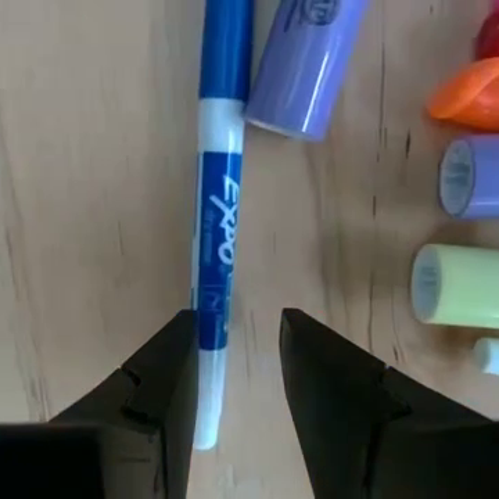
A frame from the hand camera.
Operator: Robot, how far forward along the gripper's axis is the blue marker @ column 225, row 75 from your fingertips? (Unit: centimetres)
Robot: Approximately 1.5 centimetres.
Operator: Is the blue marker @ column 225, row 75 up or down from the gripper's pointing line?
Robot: Up.
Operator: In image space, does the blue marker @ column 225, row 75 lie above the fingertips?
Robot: Yes.
